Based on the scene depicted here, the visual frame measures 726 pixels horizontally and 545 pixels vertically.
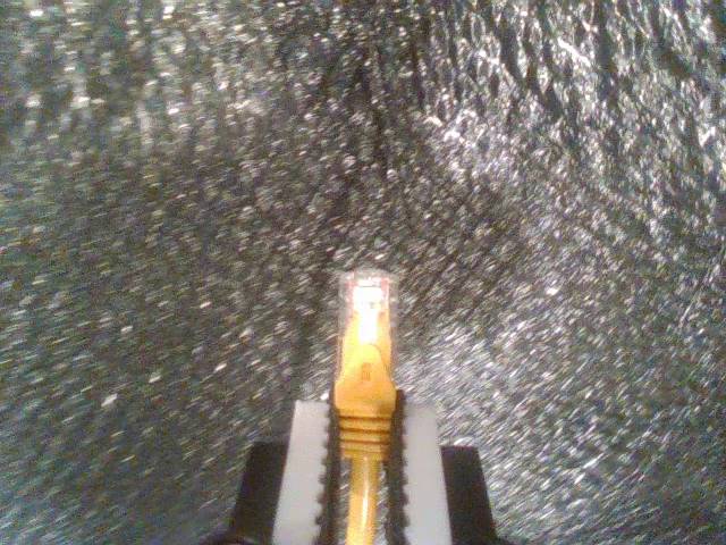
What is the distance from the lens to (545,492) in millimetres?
265

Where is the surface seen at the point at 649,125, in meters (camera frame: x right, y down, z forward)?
(0.095, -0.049, 0.237)

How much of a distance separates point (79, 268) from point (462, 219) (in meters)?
0.140

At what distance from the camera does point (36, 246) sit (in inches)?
9.97

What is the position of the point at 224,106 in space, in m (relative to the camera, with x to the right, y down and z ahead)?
(-0.051, -0.057, 0.241)

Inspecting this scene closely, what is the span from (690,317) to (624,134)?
0.234 ft

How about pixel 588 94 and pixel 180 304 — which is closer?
pixel 588 94

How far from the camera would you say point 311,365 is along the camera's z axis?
0.258 metres

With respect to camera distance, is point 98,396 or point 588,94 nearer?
point 588,94

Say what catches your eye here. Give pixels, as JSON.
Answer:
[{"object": "plug", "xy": [365, 301]}]

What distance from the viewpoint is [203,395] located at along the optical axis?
0.262 meters

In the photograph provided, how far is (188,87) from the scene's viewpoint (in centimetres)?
24.0

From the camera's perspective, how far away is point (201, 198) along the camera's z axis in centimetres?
24.9

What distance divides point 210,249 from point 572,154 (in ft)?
0.435

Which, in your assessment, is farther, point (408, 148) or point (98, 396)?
point (98, 396)

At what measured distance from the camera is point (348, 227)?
0.814 ft

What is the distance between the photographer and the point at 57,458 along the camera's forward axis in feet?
0.883

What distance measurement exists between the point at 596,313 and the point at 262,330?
0.401 ft
